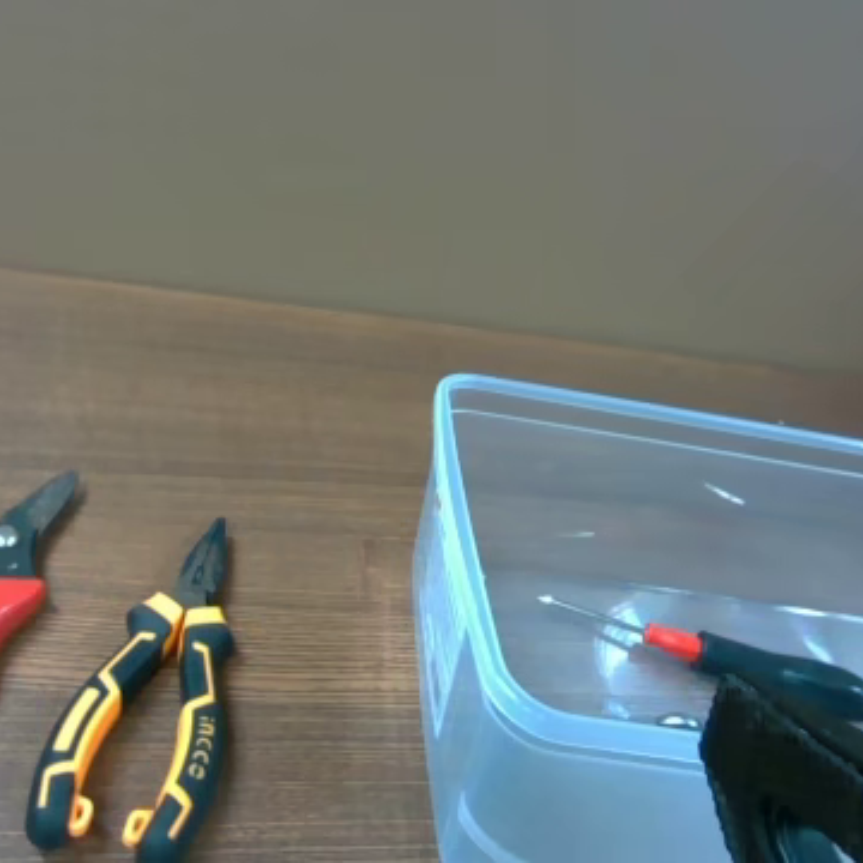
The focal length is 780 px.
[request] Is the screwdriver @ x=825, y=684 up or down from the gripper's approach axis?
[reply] Move the gripper down.
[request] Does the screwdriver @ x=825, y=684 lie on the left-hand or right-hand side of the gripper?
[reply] Looks like right.
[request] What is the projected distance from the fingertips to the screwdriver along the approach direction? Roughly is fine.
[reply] 183 millimetres in the pointing direction.
